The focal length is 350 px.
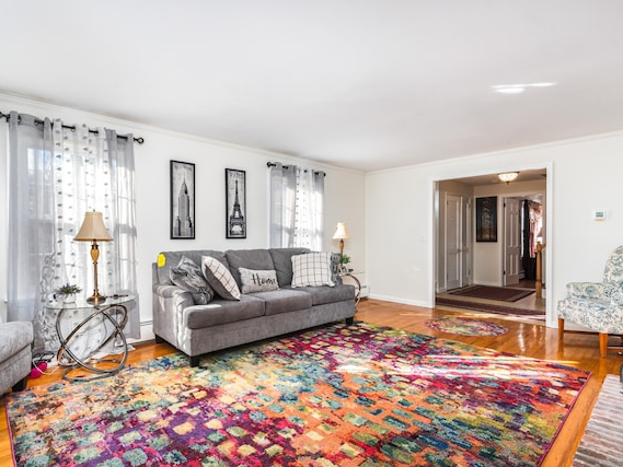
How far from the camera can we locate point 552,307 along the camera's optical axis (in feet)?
15.0

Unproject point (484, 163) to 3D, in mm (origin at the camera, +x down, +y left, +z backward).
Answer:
(-1032, -2540, -5210)

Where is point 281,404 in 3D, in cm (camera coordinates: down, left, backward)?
(117, 20, -238)

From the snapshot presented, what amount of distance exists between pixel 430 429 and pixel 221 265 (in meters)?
2.30

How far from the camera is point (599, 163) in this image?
13.9ft

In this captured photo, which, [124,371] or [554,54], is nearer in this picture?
[554,54]

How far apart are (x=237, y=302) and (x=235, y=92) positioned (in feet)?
6.28

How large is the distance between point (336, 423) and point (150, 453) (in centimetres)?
106

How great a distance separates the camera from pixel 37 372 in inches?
110

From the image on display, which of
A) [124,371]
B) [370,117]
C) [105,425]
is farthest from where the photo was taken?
[370,117]

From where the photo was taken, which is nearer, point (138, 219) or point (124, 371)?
point (124, 371)

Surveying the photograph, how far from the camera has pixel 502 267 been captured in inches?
323

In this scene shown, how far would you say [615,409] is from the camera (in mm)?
2374

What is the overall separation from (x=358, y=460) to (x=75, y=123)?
12.2 ft

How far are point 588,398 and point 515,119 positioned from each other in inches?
102

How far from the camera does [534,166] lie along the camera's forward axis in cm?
471

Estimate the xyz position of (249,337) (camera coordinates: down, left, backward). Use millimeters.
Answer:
(1026, 619, -3420)

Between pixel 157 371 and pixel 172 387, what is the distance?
1.31 ft

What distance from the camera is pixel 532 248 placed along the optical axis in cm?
967

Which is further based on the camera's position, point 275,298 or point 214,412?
point 275,298

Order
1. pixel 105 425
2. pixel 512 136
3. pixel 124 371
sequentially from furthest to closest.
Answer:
pixel 512 136
pixel 124 371
pixel 105 425

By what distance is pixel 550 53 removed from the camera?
2315 millimetres

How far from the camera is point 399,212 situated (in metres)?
6.15
